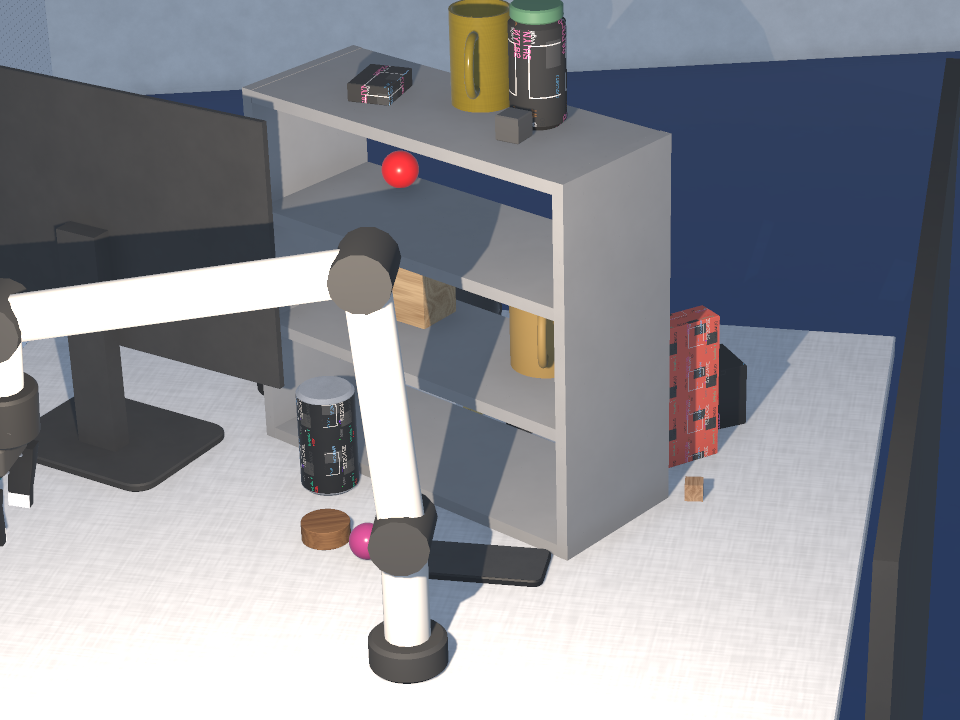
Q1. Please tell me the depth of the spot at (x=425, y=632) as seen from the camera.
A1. 8.2 ft

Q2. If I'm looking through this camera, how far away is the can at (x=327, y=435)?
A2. 9.2 ft

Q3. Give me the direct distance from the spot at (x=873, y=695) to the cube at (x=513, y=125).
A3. 2.7 ft

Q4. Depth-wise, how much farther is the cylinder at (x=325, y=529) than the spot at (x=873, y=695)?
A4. 2.3 ft

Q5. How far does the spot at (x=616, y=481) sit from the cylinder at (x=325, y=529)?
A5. 1.0 ft

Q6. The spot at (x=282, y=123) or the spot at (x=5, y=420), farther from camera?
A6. The spot at (x=282, y=123)

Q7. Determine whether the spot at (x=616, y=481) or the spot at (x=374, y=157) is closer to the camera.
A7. The spot at (x=616, y=481)

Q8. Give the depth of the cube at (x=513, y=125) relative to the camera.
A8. 8.5 ft

